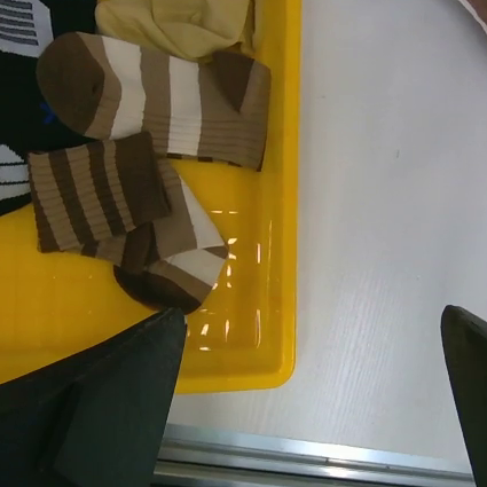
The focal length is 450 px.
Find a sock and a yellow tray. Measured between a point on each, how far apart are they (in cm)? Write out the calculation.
Sock: pixel (110, 87), depth ≈ 31.2 cm
Yellow tray: pixel (18, 308), depth ≈ 33.3 cm
Difference in the image plane ≈ 17.6 cm
Depth difference = 33.3 - 31.2 = 2.1 cm
Distance = sqrt(difference in the image plane^2 + depth difference^2) = sqrt(17.6^2 + 2.1^2) = 17.7 cm
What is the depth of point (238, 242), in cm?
37.9
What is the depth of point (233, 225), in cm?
37.8
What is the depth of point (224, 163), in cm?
37.1
